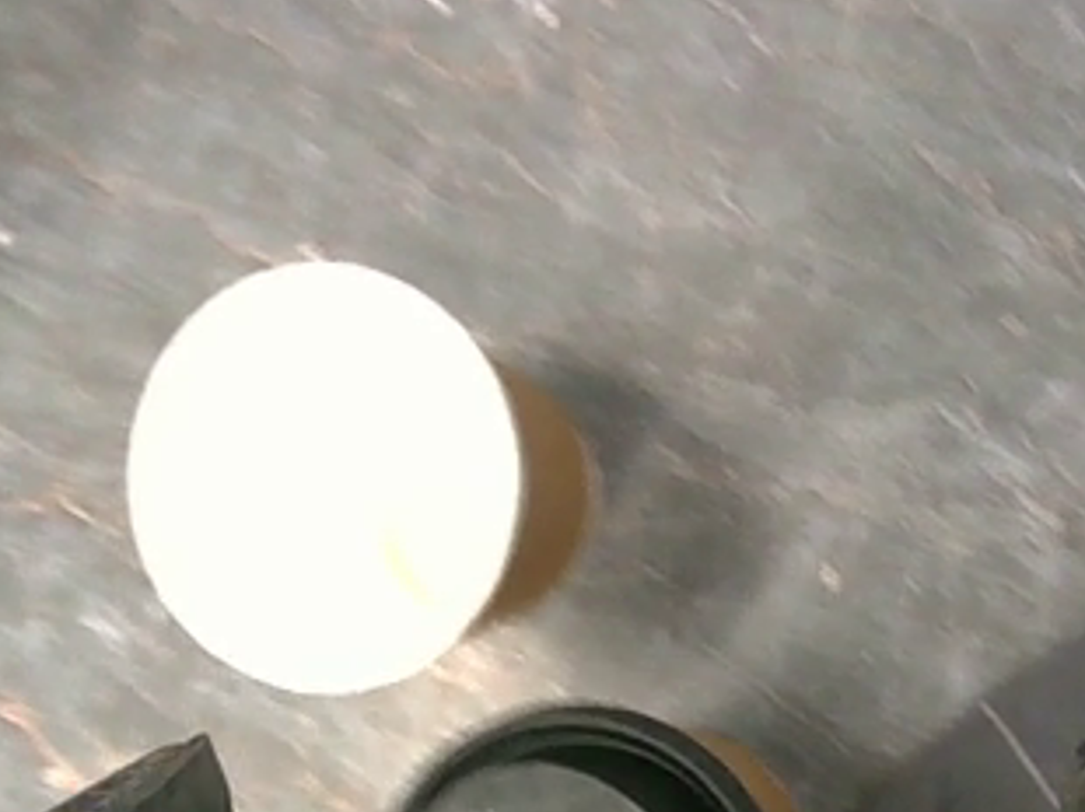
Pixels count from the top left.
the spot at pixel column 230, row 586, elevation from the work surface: 3.7in
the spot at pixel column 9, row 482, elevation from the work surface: 0.0in
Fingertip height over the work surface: 9.2in
